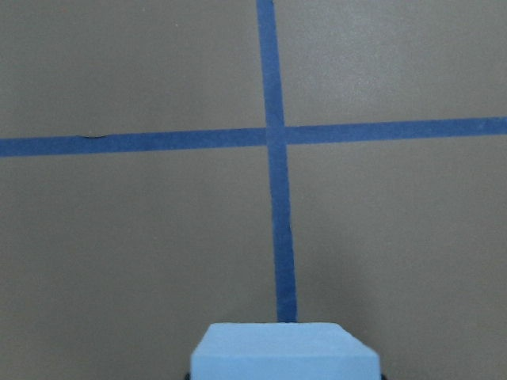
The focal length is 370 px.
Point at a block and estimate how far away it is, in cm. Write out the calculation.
Location: (234, 351)
Endpoints: (193, 351), (374, 351)
Size in the image = 374 - 193 = 181 px
Real size ≈ 6.0 cm
Distance = focal length × real size / size in the image = 370 × 6.0 / 181 = 12.3 cm
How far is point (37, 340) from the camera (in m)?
0.176
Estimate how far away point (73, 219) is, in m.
0.187
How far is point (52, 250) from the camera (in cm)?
18.4
